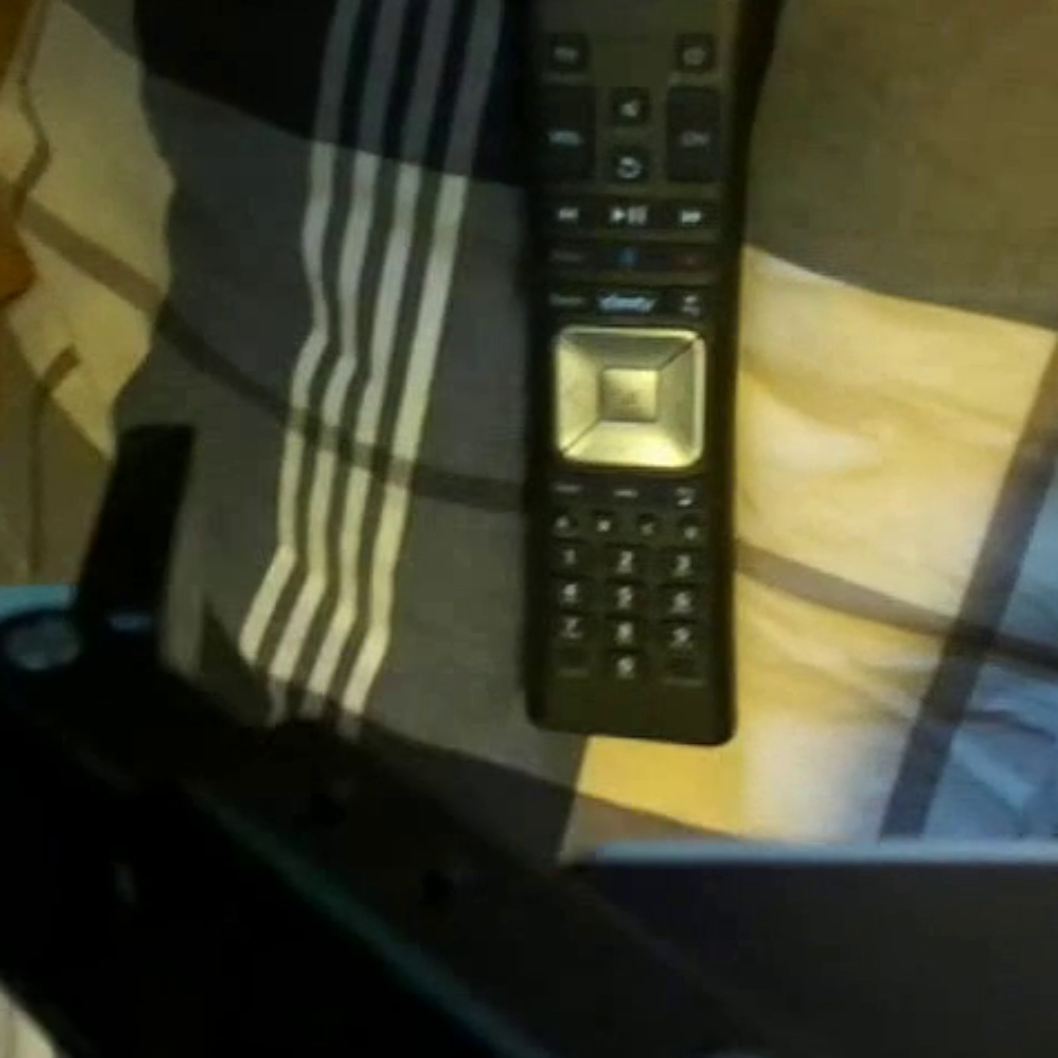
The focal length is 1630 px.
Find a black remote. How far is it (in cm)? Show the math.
Position in the image: (630, 585)
Edges: (546, 361), (735, 363)
Apparent span = √((735 − 546)² + (363 − 361)²) = 189 px
Actual span ≈ 4.1 cm
Distance = focal length × actual span ÷ apparent span = 1630 × 4.1 ÷ 189 = 35.4 cm
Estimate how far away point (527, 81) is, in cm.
34.9
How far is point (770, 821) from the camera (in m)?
0.412
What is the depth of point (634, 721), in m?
0.395
